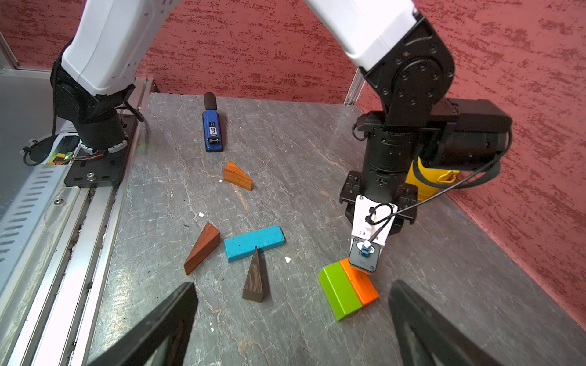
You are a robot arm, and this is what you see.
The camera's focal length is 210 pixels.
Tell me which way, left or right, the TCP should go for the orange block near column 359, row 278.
It's right for the orange block near column 359, row 278.
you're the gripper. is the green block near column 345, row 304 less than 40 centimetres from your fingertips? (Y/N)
Y.
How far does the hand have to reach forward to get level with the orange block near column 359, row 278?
About 14.3 centimetres along the axis.
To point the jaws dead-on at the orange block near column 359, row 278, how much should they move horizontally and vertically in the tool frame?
Go 9.8 centimetres to the right and 16.3 centimetres down.
